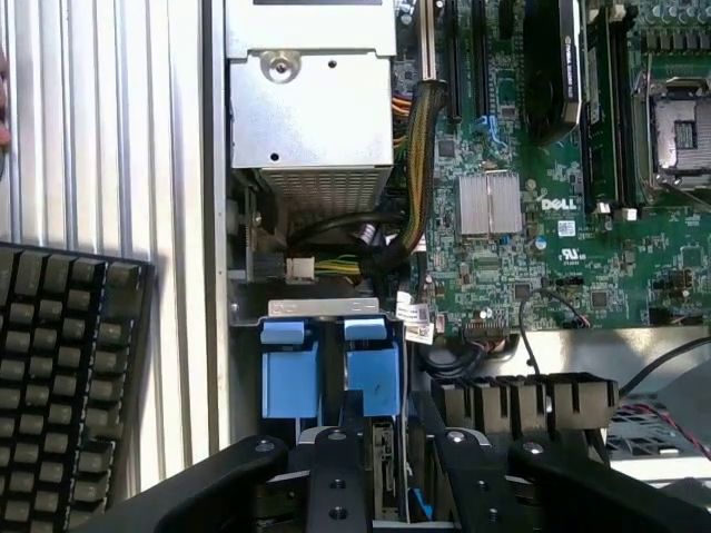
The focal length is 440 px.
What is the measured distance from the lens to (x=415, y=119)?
23.8 cm

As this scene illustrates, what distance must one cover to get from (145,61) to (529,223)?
1.051ft

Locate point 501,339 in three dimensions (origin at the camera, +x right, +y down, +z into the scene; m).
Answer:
(0.105, 0.053, 0.315)

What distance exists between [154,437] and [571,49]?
1.274 ft

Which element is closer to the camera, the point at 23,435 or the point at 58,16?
the point at 23,435

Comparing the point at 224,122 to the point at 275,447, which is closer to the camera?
the point at 275,447

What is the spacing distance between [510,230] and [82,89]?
34.2 centimetres

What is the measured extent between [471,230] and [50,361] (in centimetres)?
30.3

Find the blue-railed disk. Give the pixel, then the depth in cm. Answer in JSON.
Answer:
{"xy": [373, 372], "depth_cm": 17.6}

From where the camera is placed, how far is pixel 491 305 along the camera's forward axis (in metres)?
0.319

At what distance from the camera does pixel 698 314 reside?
12.76 inches

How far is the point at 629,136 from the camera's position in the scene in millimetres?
322

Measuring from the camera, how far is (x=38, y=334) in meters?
0.292

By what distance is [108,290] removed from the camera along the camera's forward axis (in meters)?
0.301

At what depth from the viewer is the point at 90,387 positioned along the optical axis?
29.2 centimetres

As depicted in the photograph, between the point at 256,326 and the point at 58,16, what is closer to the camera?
the point at 256,326

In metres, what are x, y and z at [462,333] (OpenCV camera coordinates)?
(0.077, 0.048, 0.315)

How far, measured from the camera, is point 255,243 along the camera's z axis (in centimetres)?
19.8
